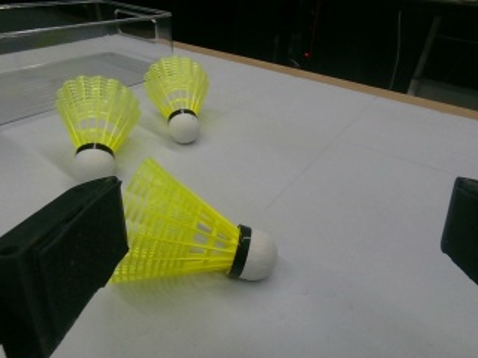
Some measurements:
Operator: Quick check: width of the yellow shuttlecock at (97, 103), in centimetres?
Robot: 5.6 centimetres
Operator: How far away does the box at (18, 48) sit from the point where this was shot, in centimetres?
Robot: 27.7 centimetres
